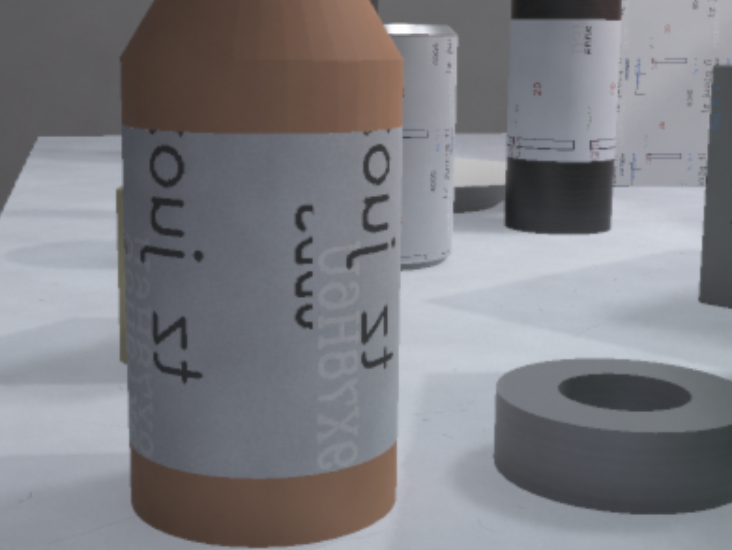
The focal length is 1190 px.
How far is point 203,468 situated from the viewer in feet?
0.802

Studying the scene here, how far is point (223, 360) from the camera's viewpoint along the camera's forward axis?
239 millimetres

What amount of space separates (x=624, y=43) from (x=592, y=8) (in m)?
0.233

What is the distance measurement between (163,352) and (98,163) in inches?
30.57

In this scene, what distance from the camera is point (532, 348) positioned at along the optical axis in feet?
1.339

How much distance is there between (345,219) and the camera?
239mm

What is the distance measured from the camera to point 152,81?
0.235 meters

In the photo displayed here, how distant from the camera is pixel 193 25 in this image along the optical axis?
0.232 meters

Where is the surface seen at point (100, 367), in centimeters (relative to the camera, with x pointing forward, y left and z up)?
(37.8, 8.4, -2.9)

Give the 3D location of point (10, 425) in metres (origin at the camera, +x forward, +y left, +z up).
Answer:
(0.321, 0.096, -0.040)

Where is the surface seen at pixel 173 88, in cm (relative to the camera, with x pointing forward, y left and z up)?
(23.2, 3.8, 3.6)

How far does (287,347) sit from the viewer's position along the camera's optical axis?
0.239 meters

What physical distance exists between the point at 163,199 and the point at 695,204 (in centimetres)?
59.8

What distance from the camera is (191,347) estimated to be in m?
0.240

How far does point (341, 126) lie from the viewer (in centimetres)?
23.5
